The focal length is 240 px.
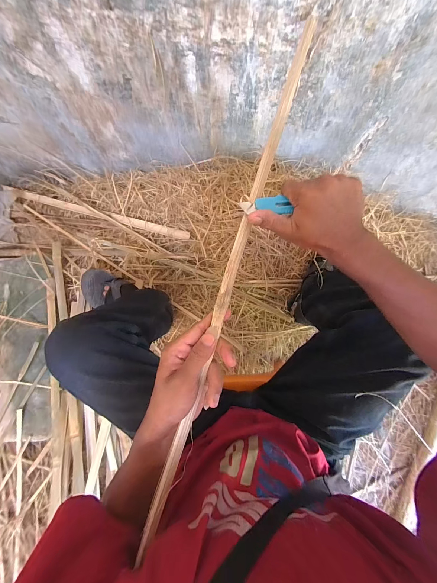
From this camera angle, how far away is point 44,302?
2.584 ft

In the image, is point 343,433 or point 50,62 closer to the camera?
point 343,433

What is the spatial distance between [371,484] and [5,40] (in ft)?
4.674

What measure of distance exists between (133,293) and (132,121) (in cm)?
45.7

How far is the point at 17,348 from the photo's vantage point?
0.764 metres

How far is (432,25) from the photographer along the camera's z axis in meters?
0.372

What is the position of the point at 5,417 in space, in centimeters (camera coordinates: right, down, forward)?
(-63.5, 37.5, 72.4)

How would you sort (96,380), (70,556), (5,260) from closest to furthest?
(70,556), (96,380), (5,260)

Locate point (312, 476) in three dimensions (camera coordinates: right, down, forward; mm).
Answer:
(150, 294, 387)

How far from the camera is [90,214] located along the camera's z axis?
2.831 feet

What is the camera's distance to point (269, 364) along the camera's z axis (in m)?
0.777

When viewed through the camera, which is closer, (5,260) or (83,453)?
(83,453)

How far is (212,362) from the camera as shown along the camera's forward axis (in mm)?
286

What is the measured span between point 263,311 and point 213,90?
58.9 cm

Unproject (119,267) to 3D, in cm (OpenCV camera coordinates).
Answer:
(-34.3, -8.2, 84.3)

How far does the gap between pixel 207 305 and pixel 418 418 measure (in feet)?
2.520

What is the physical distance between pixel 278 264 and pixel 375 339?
0.443 metres

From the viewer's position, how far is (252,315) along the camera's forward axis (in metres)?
0.789

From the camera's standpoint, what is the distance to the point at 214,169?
73.1cm

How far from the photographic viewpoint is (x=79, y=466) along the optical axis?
28.62 inches

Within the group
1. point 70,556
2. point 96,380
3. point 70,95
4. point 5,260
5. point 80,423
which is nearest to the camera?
point 70,556

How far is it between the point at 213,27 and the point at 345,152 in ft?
1.382
